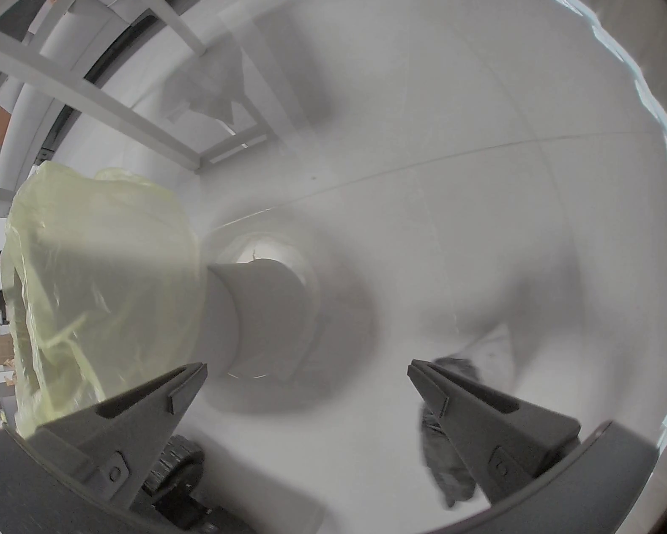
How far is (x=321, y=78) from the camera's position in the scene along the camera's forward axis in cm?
27.5

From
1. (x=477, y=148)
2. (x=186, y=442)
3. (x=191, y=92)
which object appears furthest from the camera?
(x=191, y=92)

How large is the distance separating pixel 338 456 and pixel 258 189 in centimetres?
39.1

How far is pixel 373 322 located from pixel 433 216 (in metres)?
0.140

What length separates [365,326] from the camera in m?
0.253

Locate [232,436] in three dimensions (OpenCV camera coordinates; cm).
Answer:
(-15.3, 27.7, 27.8)

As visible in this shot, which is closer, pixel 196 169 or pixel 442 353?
pixel 442 353

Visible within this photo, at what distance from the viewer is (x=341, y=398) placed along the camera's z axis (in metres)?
0.254

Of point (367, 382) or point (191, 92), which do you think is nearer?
point (367, 382)

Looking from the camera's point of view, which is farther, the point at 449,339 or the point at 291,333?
the point at 291,333

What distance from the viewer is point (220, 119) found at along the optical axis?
1.009 feet

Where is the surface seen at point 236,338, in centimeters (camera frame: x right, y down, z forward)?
(-13.1, 10.0, 27.6)

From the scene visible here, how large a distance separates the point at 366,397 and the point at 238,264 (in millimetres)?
242

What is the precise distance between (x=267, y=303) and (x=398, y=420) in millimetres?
225

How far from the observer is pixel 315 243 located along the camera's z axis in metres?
0.268

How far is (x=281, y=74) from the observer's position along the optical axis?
28.9 centimetres

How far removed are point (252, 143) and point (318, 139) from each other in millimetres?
105

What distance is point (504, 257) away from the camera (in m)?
0.227

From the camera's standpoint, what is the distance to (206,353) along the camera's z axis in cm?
21.6

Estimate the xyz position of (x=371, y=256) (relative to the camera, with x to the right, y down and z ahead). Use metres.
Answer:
(0.044, -0.013, 0.255)

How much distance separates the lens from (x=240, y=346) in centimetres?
28.1

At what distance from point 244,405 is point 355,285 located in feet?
0.787

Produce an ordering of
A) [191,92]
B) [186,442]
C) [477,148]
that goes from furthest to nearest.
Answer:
[191,92], [186,442], [477,148]
